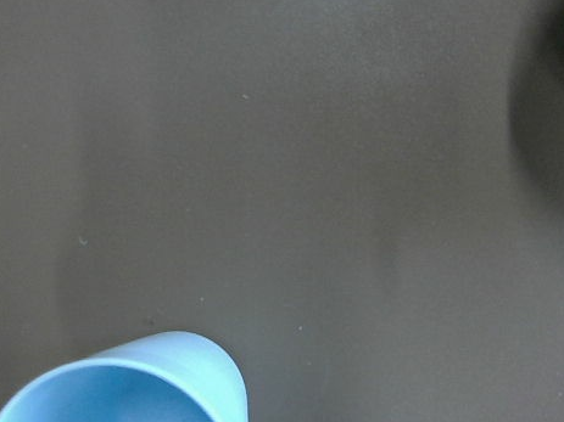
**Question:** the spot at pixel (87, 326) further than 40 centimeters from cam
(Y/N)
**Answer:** N.

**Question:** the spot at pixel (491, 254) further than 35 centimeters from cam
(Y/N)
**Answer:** N.

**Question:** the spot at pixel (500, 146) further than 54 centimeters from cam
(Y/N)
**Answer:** N.

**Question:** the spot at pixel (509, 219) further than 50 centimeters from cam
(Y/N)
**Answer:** N.

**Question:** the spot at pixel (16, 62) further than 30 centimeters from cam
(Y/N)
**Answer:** N.

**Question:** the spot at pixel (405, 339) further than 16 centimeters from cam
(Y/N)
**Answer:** Y.

